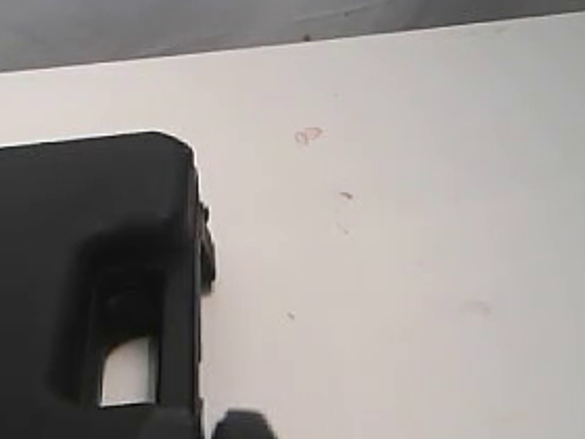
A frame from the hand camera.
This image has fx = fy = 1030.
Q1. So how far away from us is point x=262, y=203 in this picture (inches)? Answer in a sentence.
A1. The range from the camera to point x=262, y=203 is 20 inches.

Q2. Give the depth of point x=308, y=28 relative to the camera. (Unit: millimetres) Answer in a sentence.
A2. The distance between the lens and point x=308, y=28 is 975 millimetres.

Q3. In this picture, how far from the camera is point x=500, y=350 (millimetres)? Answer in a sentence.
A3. The estimated depth of point x=500, y=350 from the camera is 416 millimetres.

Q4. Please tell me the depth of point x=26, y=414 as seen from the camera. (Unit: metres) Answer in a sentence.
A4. The distance from the camera to point x=26, y=414 is 0.30 metres.

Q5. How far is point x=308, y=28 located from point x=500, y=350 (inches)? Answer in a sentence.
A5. Between point x=308, y=28 and point x=500, y=350, the distance is 24 inches.

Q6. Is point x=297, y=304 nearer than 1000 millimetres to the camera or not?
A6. yep

